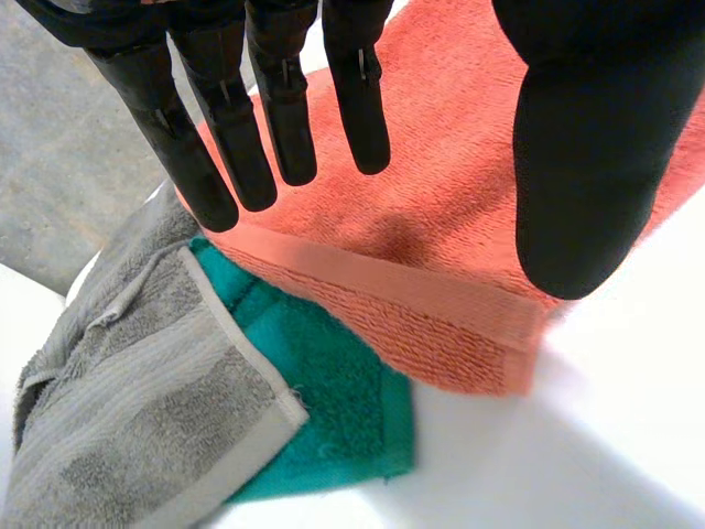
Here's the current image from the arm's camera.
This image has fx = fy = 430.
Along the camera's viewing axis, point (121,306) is 252mm out.
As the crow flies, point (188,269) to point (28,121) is 410mm.
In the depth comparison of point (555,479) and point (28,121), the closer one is point (555,479).
